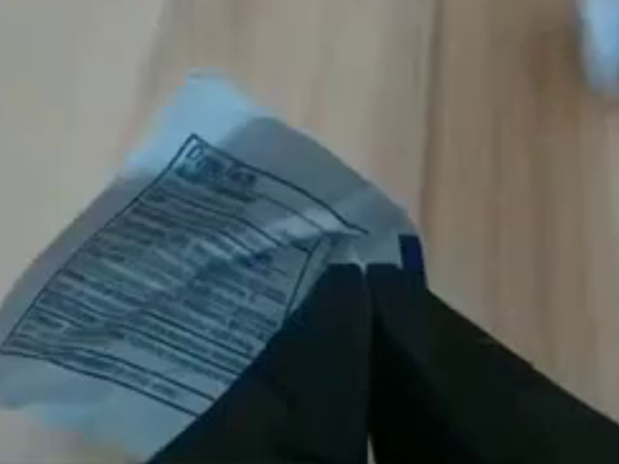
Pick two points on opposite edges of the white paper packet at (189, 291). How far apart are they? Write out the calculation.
Physical span ≈ 5.2 cm
Opposite edges: (74, 427), (315, 146)
Apparent span = √((315 − 74)² + (427 − 146)²) = 370 px
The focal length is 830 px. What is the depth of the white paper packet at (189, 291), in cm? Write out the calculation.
Distance from the camera = focal length × physical span / apparent span = 830 × 5.2 / 370 = 11.7 cm
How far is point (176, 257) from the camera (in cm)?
11.5
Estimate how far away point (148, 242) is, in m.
0.116
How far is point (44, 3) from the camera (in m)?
0.166
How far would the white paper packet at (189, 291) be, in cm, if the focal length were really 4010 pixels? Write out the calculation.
Distance from the camera = focal length × physical span / apparent span = 4010 × 5.2 / 370 = 56.4 cm
